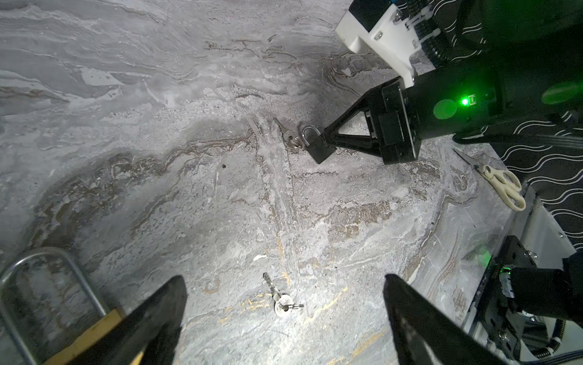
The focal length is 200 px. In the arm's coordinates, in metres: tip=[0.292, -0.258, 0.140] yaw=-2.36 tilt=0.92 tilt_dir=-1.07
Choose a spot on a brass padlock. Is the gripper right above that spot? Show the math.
Brass padlock: at (91, 331)
Going straight down, the gripper lands at: (240, 275)
Gap right in the picture ≈ -0.106 m
Gap up in the picture ≈ -0.032 m
Picture right, in the arm's axes = (cos(yaw), sin(yaw)) = (cos(-2.36), sin(-2.36)) = (-0.710, -0.704)
Picture up, in the arm's axes = (-sin(yaw), cos(yaw)) = (0.704, -0.710)
Move = gap right × picture right + gap up × picture up = -0.106 × (-0.710, -0.704) + (-0.032) × (0.704, -0.710) = (0.053, 0.097) m
New position = tip + move = (0.292, -0.258) + (0.053, 0.097) = (0.345, -0.161) m
Distance to move = √(0.053² + 0.097²) = 0.111 m
Lined up (within 0.02 m)? 0.111 ≥ 0.02, so no
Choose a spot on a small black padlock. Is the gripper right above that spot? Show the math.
Small black padlock: at (318, 148)
Going straight down, the gripper lands at: (240, 275)
Gap right in the picture ≈ 0.096 m
Gap up in the picture ≈ 0.152 m
Picture right, in the arm's axes = (cos(yaw), sin(yaw)) = (cos(-2.36), sin(-2.36)) = (-0.710, -0.704)
Picture up, in the arm's axes = (-sin(yaw), cos(yaw)) = (0.704, -0.710)
Move = gap right × picture right + gap up × picture up = 0.096 × (-0.710, -0.704) + 0.152 × (0.704, -0.710) = (0.039, -0.176) m
New position = tip + move = (0.292, -0.258) + (0.039, -0.176) = (0.331, -0.434) m
Distance to move = √(0.039² + (-0.176)²) = 0.180 m
Lined up (within 0.02 m)? 0.180 ≥ 0.02, so no
